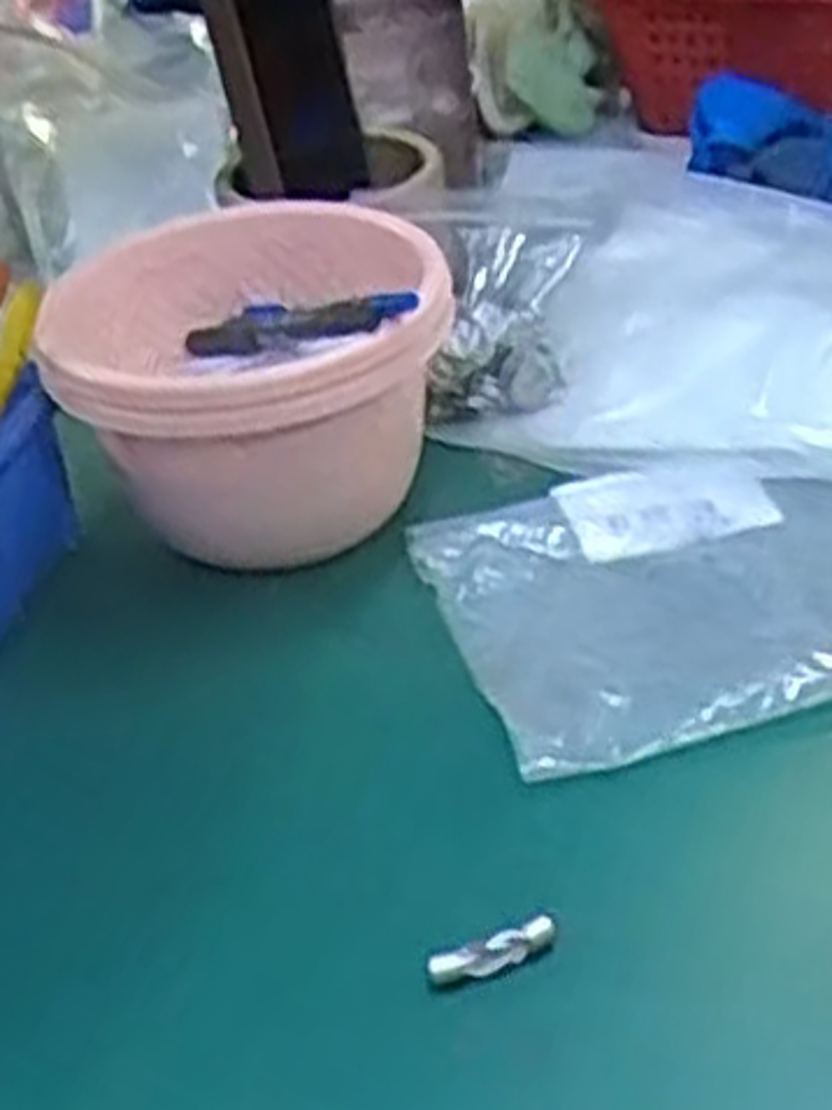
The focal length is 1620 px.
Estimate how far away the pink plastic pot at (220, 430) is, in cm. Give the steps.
Edges: (33, 336), (448, 336)
Actual size ≈ 16.2 cm
Size in pixels = 448 − 33 = 415 px
Depth = focal length × actual size / size in pixels = 1620 × 16.2 / 415 = 63.2 cm
